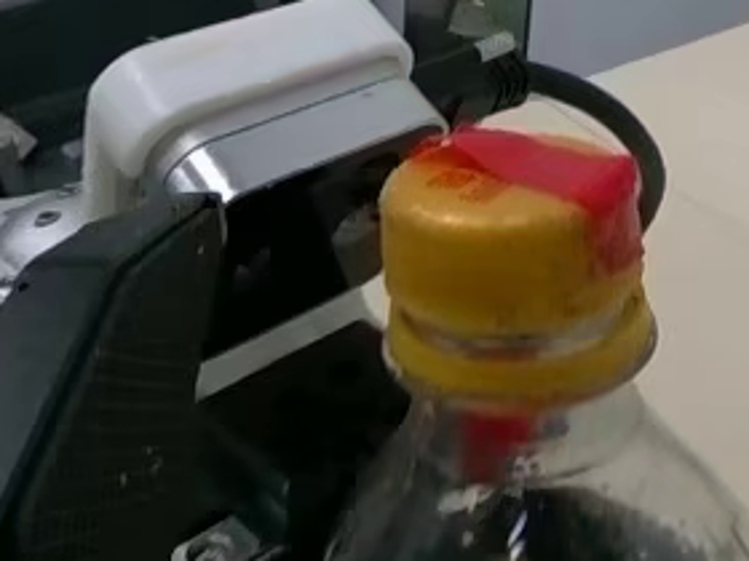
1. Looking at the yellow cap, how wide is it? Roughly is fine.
1 in
